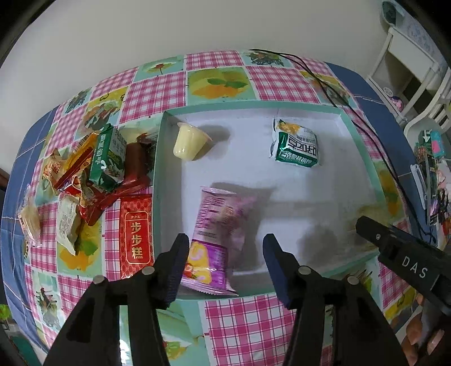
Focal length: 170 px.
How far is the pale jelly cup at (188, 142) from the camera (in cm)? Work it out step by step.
True size ≈ 4.0 cm
Endpoints: (180, 158), (196, 127)
Apparent size = √((196 − 180)² + (158 − 127)²) = 35 px
Distance = focal length × true size ÷ apparent size = 170 × 4.0 ÷ 35 = 19.4 cm
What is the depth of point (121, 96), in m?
0.265
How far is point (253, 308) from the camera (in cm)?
15.4
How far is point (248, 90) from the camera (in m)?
0.258
